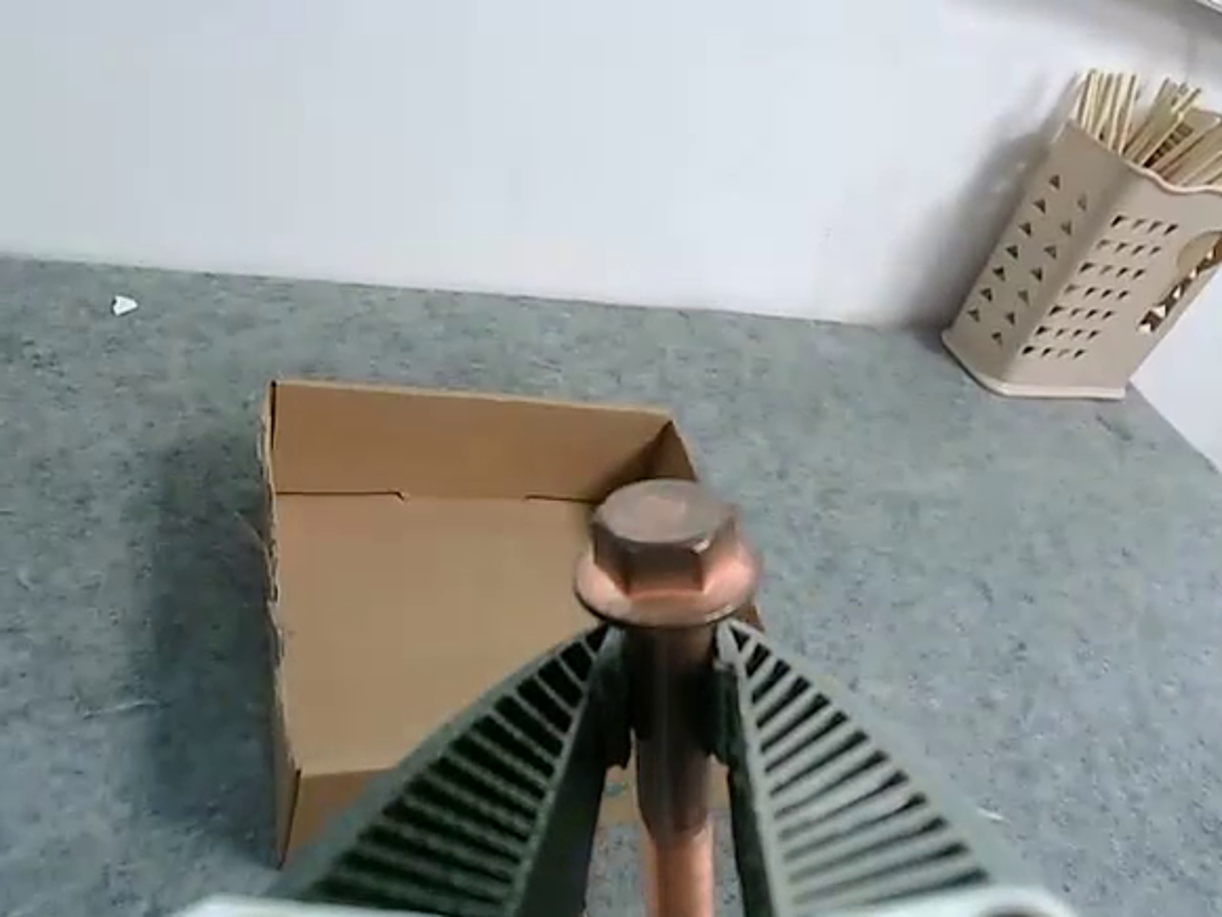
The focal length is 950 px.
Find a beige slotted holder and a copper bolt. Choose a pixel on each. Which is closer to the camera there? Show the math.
Beige slotted holder: pixel (1105, 253), depth: about 60.3 cm
Copper bolt: pixel (665, 568), depth: about 11.6 cm
Comparison: 11.6 < 60.3
Closer to the camera: copper bolt
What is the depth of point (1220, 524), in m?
0.630
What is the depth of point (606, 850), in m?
0.298
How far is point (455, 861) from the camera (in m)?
0.089
